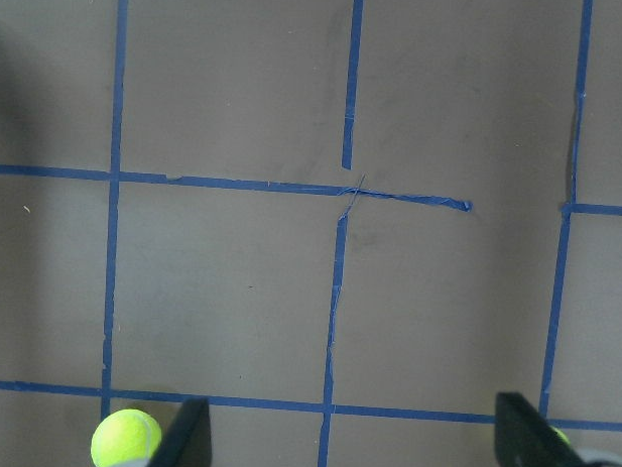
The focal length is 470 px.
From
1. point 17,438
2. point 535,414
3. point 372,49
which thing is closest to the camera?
point 535,414

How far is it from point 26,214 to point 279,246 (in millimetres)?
273

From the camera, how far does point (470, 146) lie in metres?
0.49

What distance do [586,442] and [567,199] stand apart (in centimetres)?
27.1

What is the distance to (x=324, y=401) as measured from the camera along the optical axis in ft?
1.68

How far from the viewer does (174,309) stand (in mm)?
507

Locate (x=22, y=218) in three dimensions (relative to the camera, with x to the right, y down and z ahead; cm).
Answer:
(-30.9, -1.6, 50.1)

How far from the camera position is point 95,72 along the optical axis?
490mm

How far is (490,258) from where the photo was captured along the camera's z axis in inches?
19.71

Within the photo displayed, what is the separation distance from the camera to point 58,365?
1.681ft

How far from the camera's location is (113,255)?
503 millimetres

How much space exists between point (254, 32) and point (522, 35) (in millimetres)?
277

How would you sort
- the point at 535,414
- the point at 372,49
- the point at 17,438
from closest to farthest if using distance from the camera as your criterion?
the point at 535,414 → the point at 372,49 → the point at 17,438

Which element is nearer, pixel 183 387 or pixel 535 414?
pixel 535 414

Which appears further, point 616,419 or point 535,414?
point 616,419

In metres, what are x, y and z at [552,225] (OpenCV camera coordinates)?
(0.258, -0.009, 0.497)

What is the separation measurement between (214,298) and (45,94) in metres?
0.28

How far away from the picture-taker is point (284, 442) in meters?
0.52

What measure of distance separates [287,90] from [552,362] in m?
0.41

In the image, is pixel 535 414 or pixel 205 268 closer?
pixel 535 414

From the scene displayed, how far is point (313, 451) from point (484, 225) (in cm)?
31.0

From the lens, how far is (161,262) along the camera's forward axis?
50.4cm

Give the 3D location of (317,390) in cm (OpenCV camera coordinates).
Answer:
(0.7, 17.3, 51.2)
